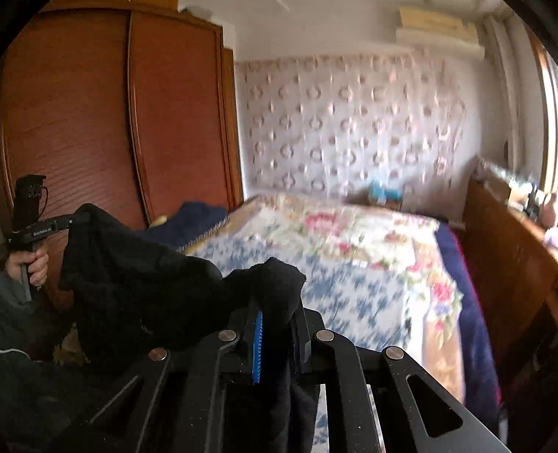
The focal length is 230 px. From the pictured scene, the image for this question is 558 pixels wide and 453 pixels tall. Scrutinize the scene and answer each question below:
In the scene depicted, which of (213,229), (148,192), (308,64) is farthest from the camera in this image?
(308,64)

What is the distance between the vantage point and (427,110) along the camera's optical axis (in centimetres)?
154.0

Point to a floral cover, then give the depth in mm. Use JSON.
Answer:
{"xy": [332, 256], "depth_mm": 588}

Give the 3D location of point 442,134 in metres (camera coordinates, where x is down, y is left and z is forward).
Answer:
(-0.851, -1.486, 1.567)

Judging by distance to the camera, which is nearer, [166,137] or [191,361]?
[191,361]

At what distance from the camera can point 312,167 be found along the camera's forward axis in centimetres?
219.4

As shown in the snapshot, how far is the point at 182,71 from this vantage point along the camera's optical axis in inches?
42.68

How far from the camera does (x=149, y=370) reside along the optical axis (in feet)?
0.173

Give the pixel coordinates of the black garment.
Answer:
[137,278]

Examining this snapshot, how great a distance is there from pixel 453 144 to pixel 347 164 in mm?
1097

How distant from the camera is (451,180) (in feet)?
5.505

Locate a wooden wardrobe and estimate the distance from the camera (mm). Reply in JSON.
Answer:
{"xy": [111, 113], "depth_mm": 771}

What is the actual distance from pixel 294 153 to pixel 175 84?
1379mm

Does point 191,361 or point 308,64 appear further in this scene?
point 308,64

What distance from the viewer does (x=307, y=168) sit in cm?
222.5

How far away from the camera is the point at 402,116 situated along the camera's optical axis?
1667mm

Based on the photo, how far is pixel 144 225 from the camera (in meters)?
1.079

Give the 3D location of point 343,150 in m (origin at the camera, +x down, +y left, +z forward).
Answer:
(-0.723, -0.611, 2.018)

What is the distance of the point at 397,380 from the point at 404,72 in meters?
2.300

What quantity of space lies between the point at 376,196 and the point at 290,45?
67.30 inches
